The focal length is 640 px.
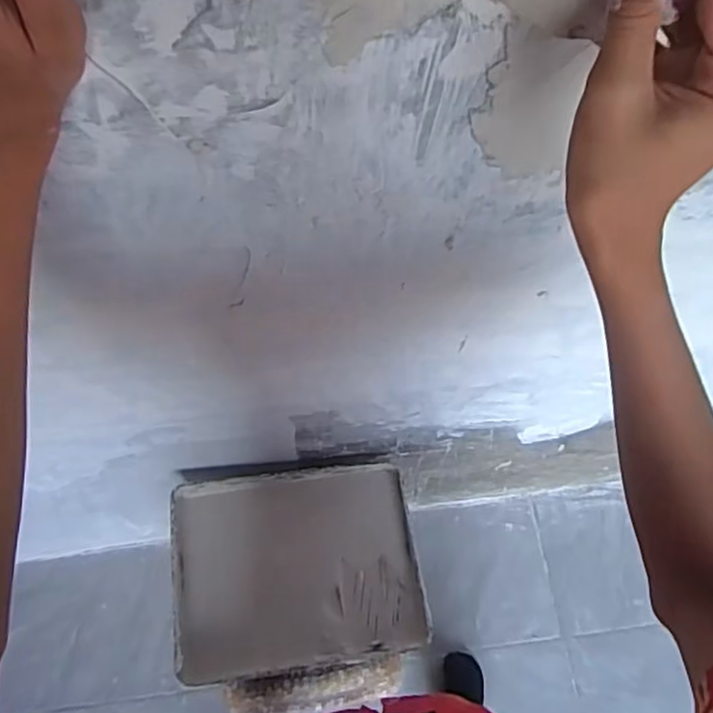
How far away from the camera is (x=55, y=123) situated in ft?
1.009

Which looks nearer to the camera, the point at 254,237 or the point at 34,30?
the point at 34,30

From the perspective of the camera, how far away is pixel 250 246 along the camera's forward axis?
1.556 feet

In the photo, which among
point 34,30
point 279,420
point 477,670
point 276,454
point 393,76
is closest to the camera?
point 34,30

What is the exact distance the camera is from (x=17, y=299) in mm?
311

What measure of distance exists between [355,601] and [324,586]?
0.166 ft

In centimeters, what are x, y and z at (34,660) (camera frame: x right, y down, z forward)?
(-65.8, 62.1, 131.7)

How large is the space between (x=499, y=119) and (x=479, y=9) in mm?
77

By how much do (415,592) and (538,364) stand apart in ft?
1.300

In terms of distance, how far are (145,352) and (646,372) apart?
0.446m

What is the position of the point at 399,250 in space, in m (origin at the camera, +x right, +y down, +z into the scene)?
(0.033, -0.082, 0.495)

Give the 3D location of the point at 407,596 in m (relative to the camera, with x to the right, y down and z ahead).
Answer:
(0.074, 0.351, 0.942)

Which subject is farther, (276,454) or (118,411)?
(276,454)

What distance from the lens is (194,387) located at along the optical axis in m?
0.711

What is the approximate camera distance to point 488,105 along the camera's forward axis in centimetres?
37.0

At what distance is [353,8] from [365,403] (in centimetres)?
55.5

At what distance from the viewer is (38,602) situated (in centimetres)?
136.4

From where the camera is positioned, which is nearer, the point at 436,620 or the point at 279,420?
the point at 279,420

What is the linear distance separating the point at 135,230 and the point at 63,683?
47.69 inches

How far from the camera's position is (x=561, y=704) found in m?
1.317

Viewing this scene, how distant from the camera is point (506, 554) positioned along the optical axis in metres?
1.425

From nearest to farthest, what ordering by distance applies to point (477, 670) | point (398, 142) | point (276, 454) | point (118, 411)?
1. point (398, 142)
2. point (118, 411)
3. point (276, 454)
4. point (477, 670)

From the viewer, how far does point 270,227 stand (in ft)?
1.487
